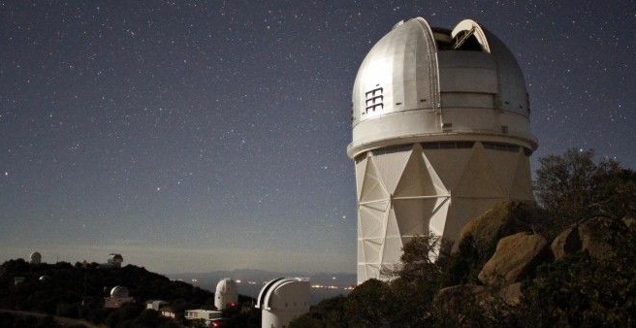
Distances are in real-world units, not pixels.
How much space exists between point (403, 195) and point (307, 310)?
11.3m

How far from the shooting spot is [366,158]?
30625 mm

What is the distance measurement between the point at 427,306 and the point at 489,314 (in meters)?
2.66

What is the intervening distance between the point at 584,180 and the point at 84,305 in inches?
1569

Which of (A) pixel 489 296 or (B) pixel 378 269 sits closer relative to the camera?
(A) pixel 489 296

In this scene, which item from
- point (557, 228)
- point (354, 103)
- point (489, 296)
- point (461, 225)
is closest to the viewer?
point (489, 296)

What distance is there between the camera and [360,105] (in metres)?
30.9

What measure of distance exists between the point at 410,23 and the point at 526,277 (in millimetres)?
20088

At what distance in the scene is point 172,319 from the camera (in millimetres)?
38096

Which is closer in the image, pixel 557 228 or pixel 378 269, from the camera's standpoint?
pixel 557 228

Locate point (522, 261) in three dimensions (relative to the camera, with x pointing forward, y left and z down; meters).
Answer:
(15.28, -5.89, 2.81)

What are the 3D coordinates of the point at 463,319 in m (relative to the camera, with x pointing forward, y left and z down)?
(10.86, -2.99, 3.19)

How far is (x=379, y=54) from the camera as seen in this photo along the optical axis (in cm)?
3017

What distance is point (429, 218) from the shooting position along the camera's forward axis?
27968 millimetres

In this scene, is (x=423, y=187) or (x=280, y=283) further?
(x=280, y=283)

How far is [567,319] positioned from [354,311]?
5.79 meters

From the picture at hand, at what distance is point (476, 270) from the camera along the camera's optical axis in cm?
1787

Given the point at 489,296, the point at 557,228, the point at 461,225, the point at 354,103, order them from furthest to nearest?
the point at 354,103
the point at 461,225
the point at 557,228
the point at 489,296

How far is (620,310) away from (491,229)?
10906 millimetres

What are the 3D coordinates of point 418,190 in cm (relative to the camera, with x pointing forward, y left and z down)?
(2831, -537, 142)

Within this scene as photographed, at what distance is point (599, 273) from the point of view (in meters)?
9.72

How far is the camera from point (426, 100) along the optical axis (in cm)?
2798

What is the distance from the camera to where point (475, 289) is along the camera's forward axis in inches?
602
